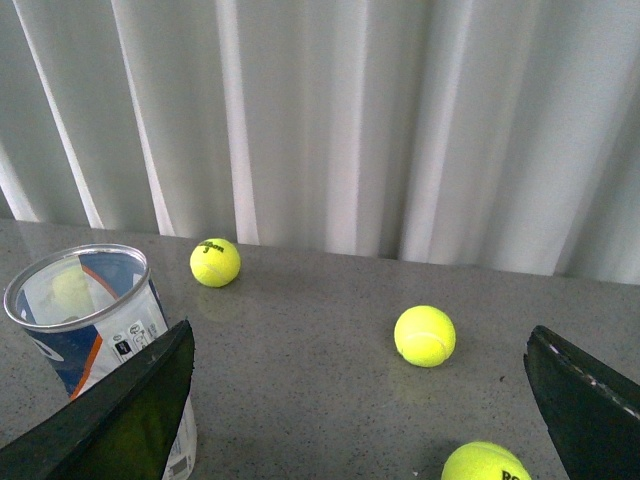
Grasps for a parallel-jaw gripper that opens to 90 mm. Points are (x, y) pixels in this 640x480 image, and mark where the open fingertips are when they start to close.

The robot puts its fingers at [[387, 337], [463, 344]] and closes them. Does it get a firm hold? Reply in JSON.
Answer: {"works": true}

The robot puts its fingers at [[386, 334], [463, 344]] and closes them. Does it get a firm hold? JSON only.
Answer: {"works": true}

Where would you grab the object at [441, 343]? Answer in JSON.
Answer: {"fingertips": [[390, 336], [460, 341]]}

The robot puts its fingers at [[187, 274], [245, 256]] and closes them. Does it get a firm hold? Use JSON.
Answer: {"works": true}

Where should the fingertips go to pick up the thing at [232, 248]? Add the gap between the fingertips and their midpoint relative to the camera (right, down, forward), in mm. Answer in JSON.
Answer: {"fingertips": [[190, 276], [240, 252]], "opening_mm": 89, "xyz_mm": [-148, 27, 571]}

